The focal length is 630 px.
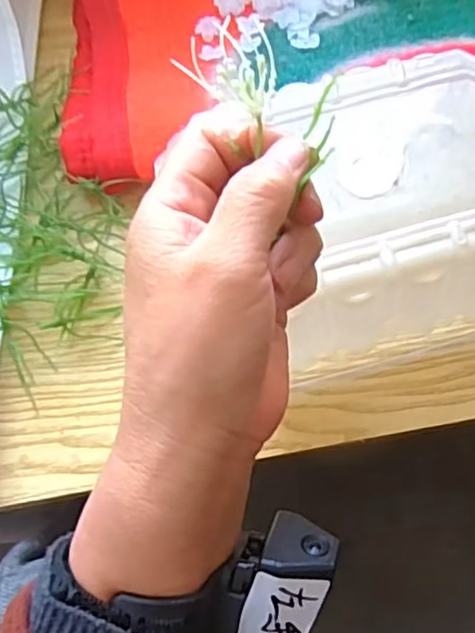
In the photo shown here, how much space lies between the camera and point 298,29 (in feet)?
1.438

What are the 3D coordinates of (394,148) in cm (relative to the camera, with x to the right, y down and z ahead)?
(8.1, -8.2, 31.2)

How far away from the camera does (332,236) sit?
0.994ft

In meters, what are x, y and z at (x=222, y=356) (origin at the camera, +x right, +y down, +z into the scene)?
(-0.003, 0.014, 0.201)

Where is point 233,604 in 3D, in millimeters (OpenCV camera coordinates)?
(0, 113, 238)

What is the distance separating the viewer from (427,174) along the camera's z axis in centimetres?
30.5

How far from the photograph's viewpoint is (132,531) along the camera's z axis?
21.1 cm

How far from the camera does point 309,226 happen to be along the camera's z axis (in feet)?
0.780

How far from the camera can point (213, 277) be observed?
199mm

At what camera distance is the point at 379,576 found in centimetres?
70.2

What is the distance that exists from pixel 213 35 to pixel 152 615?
373 millimetres

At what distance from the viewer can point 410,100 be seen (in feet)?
1.055

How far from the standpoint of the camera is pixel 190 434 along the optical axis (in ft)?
0.673

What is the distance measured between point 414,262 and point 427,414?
105 millimetres
